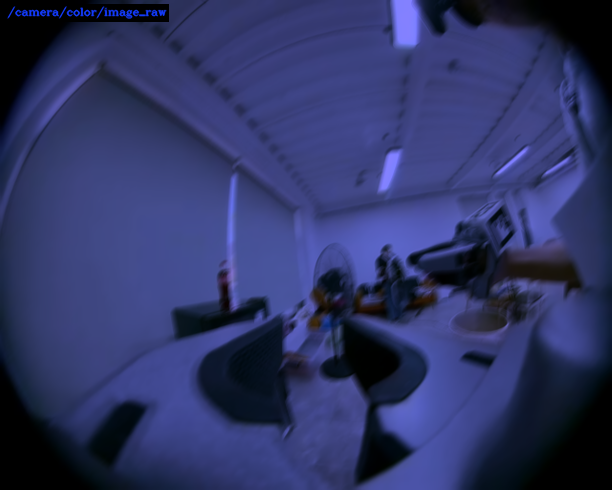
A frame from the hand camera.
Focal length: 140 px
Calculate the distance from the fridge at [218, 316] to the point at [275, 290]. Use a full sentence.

The fridge at [218, 316] and the point at [275, 290] are 154 cm apart.

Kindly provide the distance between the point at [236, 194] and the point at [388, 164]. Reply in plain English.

Straight-line distance, the point at [236, 194] to the point at [388, 164]: 206 cm.

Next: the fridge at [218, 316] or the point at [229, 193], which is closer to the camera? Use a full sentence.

Of the fridge at [218, 316] and the point at [229, 193], the shallower in depth is the fridge at [218, 316].

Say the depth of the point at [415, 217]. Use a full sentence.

The point at [415, 217] sits 314 cm from the camera.

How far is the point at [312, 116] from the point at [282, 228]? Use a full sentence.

distance from the point at [312, 116] to the point at [282, 228] is roughly 172 cm

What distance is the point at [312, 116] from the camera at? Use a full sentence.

The distance between the camera and the point at [312, 116] comes out to 136 cm.

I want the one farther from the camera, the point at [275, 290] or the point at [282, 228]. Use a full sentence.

Looking at the point at [275, 290] and the point at [282, 228], the one further back is the point at [282, 228].

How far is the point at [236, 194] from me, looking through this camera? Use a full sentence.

Along the camera's viewing axis, the point at [236, 194] is 153 cm out.

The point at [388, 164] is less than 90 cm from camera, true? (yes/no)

no

